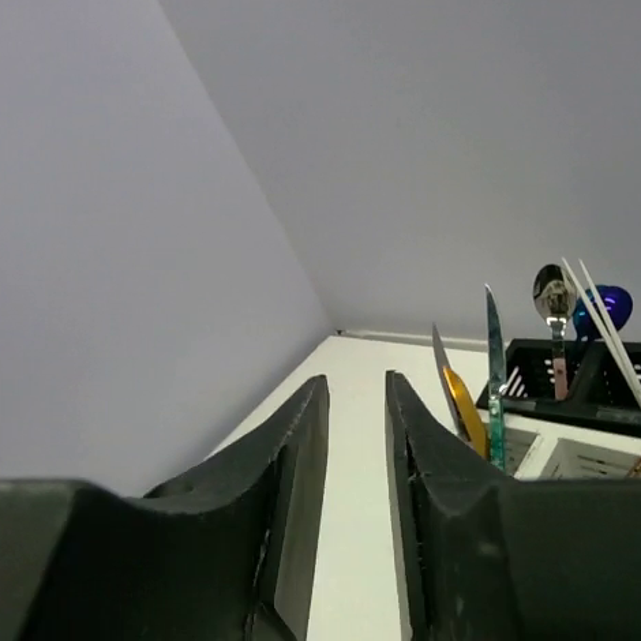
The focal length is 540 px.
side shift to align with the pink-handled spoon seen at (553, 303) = Right: 17.8cm.
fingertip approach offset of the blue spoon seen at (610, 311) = 24.5cm.
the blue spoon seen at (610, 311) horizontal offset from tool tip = Right: 22.7cm.
